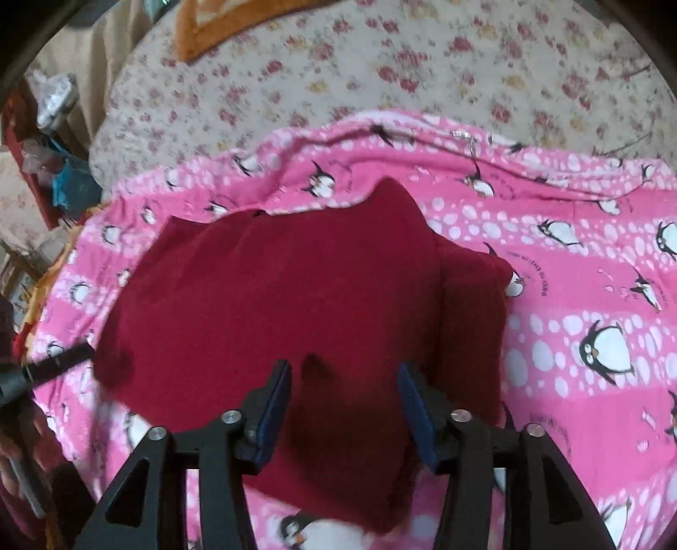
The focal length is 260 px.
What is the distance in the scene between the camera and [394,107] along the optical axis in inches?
9.74

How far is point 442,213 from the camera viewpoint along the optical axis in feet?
0.787

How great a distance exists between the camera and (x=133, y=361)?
0.181m

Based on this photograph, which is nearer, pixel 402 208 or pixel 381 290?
pixel 381 290

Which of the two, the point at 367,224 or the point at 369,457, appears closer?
the point at 369,457

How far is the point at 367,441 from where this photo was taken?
11.0 centimetres

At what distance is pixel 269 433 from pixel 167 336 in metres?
0.163

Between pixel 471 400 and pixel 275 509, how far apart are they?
0.126m

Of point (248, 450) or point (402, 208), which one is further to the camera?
point (402, 208)

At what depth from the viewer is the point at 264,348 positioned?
155 millimetres

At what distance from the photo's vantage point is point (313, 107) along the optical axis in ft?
0.900

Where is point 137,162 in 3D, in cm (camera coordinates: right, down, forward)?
(-47.1, -31.9, 40.3)

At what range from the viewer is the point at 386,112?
0.226 m

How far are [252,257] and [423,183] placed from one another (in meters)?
0.193

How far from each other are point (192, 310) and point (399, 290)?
0.538 feet

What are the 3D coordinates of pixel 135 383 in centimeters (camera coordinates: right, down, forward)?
(-18.2, 7.4, 17.0)

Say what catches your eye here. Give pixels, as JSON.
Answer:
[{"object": "blanket", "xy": [571, 296]}]

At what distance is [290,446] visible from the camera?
117 mm
